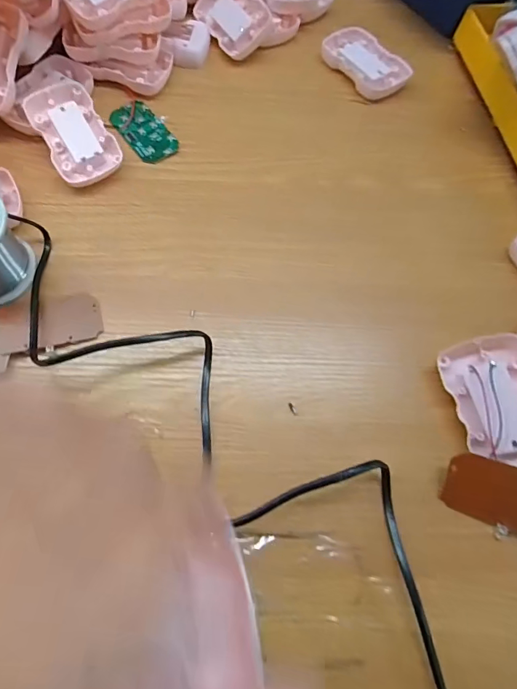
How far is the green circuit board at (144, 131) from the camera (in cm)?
38.6
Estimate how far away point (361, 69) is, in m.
0.42
